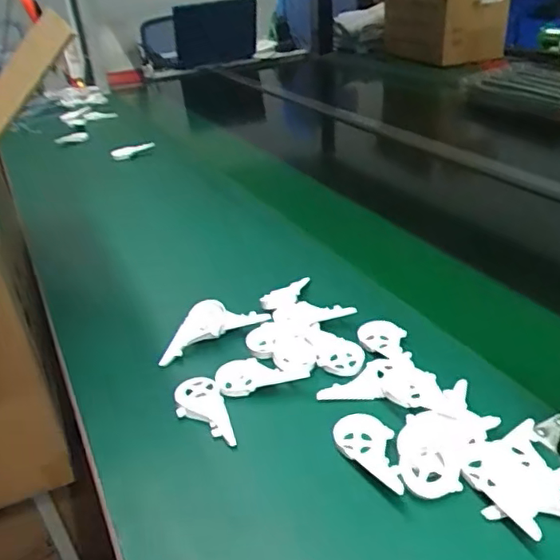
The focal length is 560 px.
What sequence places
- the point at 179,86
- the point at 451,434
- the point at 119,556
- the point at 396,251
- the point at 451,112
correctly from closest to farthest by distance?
the point at 119,556 < the point at 451,434 < the point at 396,251 < the point at 451,112 < the point at 179,86

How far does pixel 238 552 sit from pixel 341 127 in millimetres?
1643

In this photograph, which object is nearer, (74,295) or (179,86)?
(74,295)

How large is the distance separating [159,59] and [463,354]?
6.001ft

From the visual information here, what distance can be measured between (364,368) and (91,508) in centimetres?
68.2

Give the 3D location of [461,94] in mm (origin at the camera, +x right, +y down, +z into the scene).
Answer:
(478, -488, 1483)

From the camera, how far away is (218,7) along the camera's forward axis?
1.940 meters

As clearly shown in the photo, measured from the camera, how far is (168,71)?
73.36 inches

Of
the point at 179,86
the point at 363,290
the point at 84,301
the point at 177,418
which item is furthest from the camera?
the point at 179,86

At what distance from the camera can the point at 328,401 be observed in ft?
1.792

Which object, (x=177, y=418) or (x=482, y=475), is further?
(x=177, y=418)

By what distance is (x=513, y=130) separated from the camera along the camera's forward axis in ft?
4.667

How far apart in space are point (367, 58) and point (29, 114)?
113.4cm

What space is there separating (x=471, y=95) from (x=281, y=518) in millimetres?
1289

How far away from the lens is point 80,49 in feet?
5.220

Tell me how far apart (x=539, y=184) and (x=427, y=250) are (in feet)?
0.821

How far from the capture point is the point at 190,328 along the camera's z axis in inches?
24.75

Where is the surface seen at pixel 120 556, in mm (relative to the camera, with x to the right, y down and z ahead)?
(-119, 206, 419)

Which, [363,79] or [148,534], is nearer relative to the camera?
[148,534]

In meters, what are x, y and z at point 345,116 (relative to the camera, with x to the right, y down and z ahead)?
(0.153, -0.385, 1.321)

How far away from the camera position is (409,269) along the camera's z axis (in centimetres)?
114.2

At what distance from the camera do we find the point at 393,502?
45.0 centimetres

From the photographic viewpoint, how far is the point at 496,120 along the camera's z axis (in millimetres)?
1446
